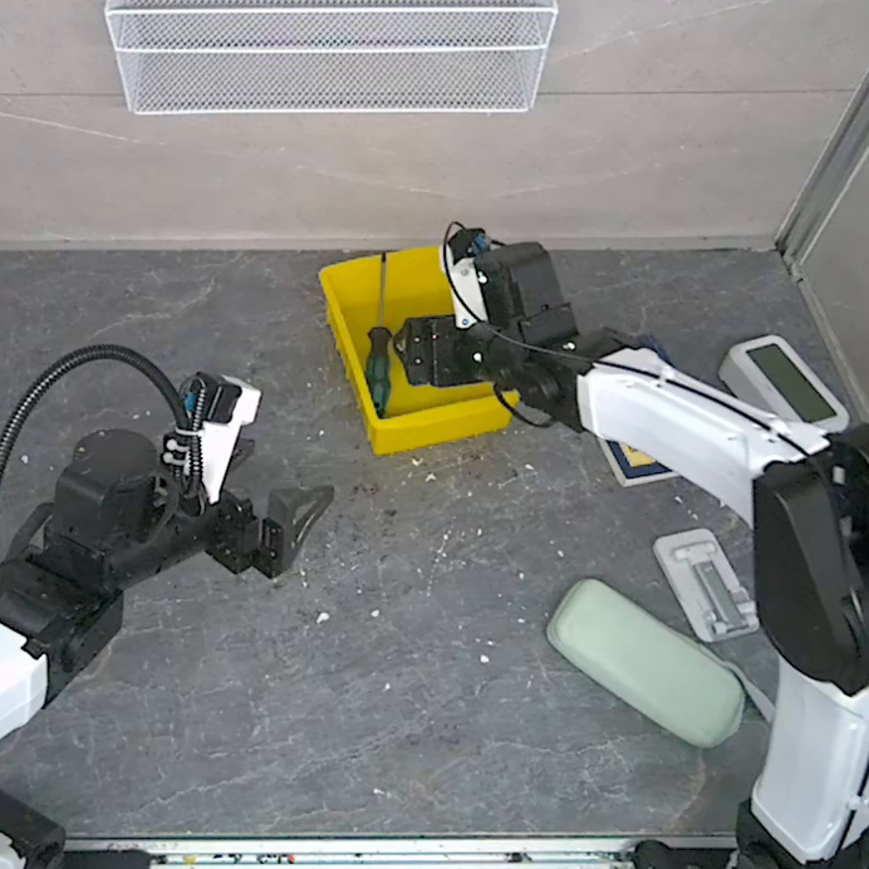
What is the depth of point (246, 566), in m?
0.702
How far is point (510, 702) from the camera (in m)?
0.856
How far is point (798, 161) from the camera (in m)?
1.182
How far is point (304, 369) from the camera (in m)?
1.104
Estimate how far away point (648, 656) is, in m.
0.857
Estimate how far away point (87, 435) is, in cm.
62.8
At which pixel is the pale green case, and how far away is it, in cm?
(700, 696), 83.1 cm
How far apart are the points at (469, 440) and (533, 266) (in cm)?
34.2
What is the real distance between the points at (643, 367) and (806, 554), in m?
0.193
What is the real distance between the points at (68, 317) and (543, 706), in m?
0.713
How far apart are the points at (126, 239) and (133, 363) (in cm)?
70.2
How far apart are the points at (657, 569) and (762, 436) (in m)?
0.421
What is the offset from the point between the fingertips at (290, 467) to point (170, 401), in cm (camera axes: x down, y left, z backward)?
-6.8, 8.1, 13.5
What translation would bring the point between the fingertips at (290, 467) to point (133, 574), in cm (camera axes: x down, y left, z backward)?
5.6, 10.8, 13.0
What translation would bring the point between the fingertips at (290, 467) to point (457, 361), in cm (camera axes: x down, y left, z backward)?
-8.8, -15.6, -8.4
